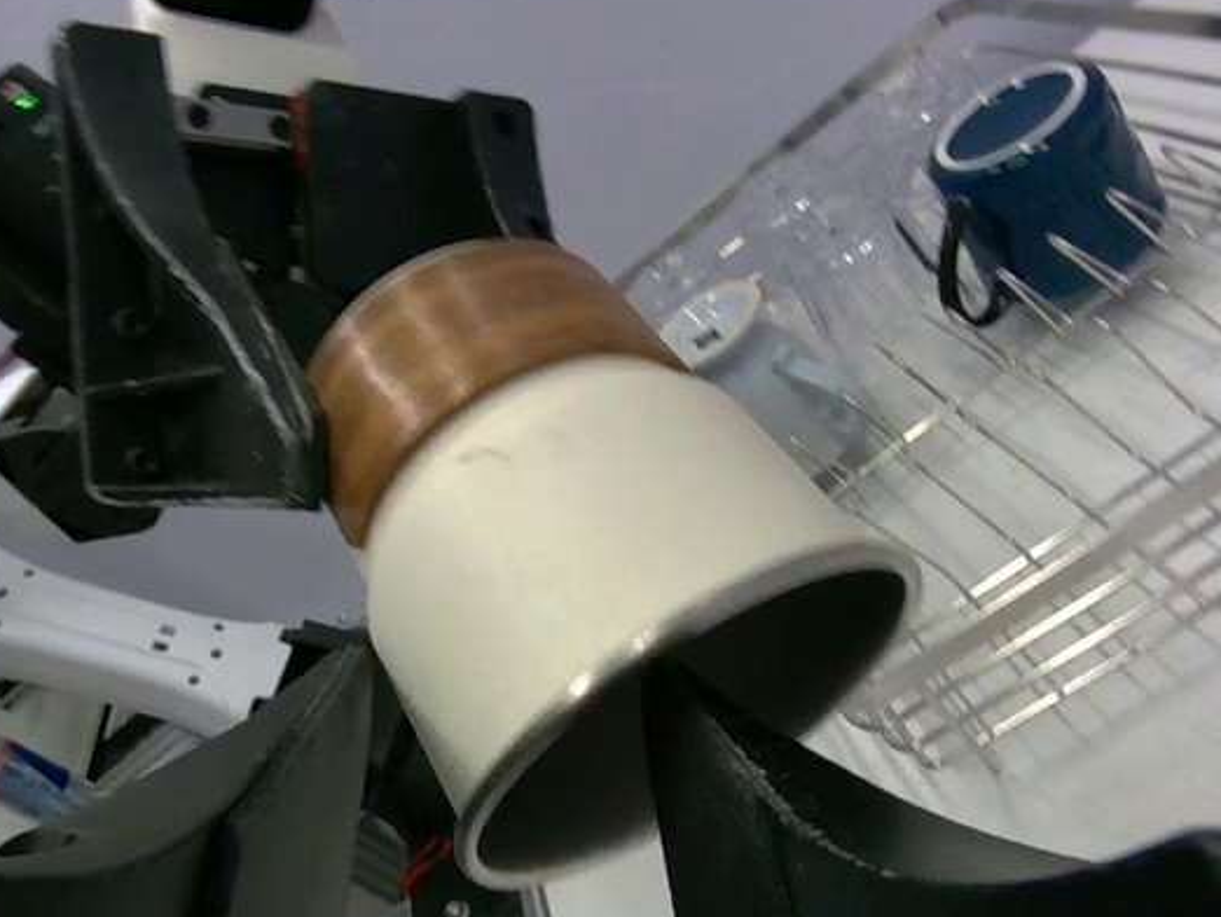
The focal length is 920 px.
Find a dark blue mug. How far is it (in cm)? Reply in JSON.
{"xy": [1030, 162], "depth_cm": 42.1}
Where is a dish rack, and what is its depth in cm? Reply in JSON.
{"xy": [1049, 457], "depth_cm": 44.7}
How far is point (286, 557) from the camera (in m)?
0.797
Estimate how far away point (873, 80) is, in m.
0.566
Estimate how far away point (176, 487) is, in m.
0.180
